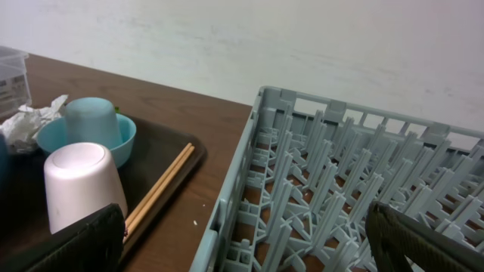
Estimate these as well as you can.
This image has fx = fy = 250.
In photo terms, if a rope tied to the light blue bowl at (x=53, y=133) is pulled rightwards, does the light blue bowl at (x=53, y=133) move toward the centre or away from the centre?
Options: toward the centre | away from the centre
toward the centre
If I nudge the white cup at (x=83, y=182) horizontally to increase its separation from the gripper, does it move right or left?
Options: right | left
left
To move the light blue bowl at (x=53, y=133) to the centre of the picture, should it be slid right or left?
Options: left | right
right
